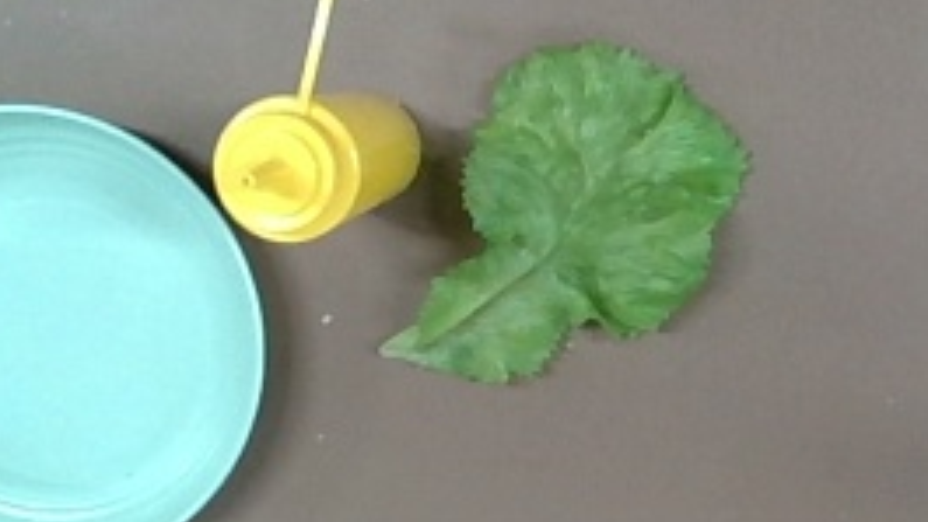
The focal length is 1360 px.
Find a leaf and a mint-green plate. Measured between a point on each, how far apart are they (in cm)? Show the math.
Leaf: at (600, 169), depth ≈ 56.5 cm
Mint-green plate: at (22, 310), depth ≈ 57.5 cm
Difference across the image ≈ 25.4 cm
Depth difference = 57.5 - 56.5 = 1.0 cm
Straight-line distance = √(difference across the image² + depth difference²) = √(25.4² + 1.0²) = 25.4 cm
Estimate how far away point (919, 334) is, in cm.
58.3
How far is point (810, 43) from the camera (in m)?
0.571
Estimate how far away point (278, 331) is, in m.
0.584
